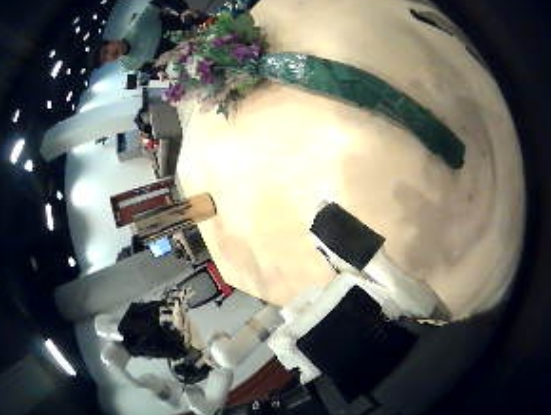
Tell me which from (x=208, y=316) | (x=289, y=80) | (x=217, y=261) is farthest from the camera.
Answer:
(x=208, y=316)

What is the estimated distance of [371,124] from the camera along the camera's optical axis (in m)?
0.146

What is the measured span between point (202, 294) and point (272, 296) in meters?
1.888

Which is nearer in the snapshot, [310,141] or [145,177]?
[310,141]

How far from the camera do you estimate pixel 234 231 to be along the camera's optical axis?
46.0cm

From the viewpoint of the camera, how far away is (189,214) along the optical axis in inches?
16.89

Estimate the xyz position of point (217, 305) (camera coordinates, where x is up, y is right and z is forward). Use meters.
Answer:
(-1.295, -0.733, 1.579)

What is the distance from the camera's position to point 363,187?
0.181m

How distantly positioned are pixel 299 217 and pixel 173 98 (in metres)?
0.349

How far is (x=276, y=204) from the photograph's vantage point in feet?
0.981

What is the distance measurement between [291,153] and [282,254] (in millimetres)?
228

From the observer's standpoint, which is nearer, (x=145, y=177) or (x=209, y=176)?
(x=209, y=176)

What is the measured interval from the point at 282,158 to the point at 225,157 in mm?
194

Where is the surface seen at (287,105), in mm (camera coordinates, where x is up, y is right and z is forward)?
(168, 23, 207)

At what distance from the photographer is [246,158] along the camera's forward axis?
1.029 feet

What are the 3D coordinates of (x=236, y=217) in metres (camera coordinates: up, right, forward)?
(-0.032, -0.117, 0.423)

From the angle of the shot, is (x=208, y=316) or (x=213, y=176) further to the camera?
(x=208, y=316)

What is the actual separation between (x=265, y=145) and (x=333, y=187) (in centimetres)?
15.1

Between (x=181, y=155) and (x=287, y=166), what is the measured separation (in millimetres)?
647

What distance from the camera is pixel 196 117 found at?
1.341 ft

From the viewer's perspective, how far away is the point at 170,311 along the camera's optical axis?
0.208 m

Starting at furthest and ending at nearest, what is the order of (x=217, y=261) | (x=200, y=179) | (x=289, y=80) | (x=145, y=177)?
(x=145, y=177), (x=217, y=261), (x=200, y=179), (x=289, y=80)

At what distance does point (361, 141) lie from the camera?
16.2 centimetres
